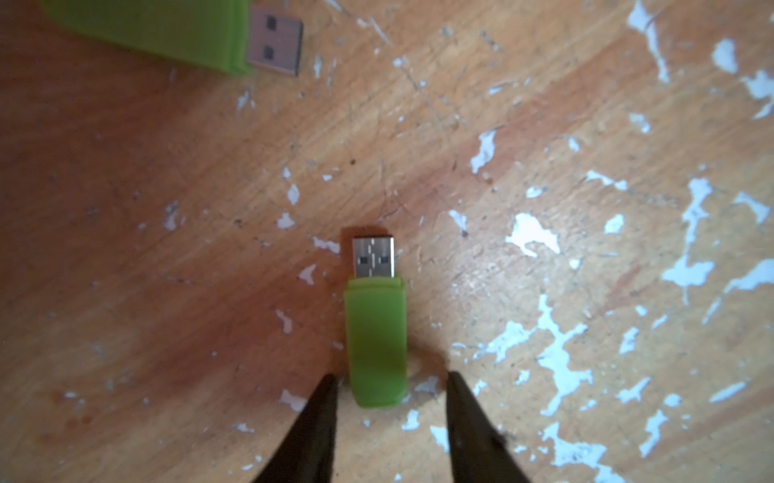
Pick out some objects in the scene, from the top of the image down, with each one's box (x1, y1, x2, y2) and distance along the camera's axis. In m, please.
- green USB flash drive: [39, 0, 303, 75]; 0.062 m
- green USB flash drive: [344, 236, 407, 408]; 0.079 m

